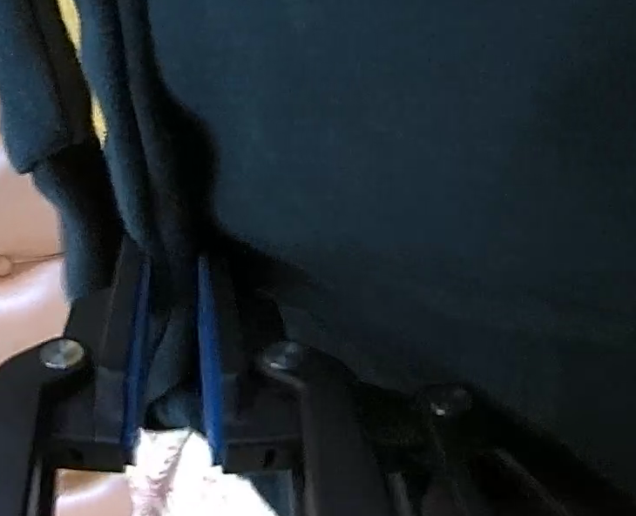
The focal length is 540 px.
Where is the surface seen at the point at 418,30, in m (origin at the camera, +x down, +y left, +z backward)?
(-0.027, -0.014, -0.062)

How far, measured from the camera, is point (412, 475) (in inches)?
3.14

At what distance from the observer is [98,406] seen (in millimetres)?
72

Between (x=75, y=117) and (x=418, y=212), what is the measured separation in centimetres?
7.6

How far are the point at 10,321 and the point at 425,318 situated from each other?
0.49 meters

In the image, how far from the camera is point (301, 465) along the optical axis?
0.243 feet

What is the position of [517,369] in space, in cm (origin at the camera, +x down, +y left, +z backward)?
(2.0, -3.4, -8.6)

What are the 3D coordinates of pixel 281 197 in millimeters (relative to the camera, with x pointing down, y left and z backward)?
(-11, 6, -94)

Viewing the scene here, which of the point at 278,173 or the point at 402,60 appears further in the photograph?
the point at 278,173

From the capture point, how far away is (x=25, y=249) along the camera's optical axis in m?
0.47

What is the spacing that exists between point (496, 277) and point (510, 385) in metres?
0.02

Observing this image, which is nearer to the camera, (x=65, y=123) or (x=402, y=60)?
(x=402, y=60)

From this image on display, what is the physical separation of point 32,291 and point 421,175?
0.50m

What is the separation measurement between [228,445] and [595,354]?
55 millimetres

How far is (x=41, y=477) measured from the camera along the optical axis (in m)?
0.06

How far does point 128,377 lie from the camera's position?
0.08 m

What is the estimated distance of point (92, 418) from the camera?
0.234 ft

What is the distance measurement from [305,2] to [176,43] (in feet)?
0.09

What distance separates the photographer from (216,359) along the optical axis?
3.36 inches

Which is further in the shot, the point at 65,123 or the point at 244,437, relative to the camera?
the point at 65,123

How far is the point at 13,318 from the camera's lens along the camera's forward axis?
46.6cm
